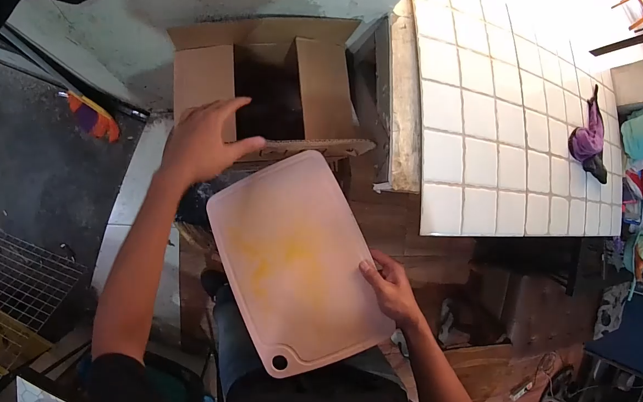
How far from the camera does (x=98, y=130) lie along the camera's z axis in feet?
3.893

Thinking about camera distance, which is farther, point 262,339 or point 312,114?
point 312,114

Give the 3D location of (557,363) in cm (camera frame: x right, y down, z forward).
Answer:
(197.9, 126.2, 202.3)

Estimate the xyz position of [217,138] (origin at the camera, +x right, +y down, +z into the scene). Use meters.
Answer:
(-0.138, -0.084, 0.432)

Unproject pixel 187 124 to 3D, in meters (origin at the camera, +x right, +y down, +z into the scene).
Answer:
(-0.186, -0.110, 0.441)

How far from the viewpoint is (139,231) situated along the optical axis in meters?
0.350

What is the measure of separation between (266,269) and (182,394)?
731 mm

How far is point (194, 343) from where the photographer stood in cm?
132.3

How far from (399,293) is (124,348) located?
39.4cm

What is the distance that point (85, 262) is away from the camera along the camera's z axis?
1168 mm

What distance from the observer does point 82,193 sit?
1.179 m

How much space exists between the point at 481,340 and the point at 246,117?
1.443 meters

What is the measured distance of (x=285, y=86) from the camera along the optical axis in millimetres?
793

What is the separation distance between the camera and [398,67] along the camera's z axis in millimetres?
511

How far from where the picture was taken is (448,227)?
0.526 metres

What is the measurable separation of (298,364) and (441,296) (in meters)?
1.352

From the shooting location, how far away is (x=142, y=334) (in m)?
0.336

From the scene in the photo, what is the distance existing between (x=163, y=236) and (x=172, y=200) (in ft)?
0.151

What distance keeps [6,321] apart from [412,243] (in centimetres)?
170.5
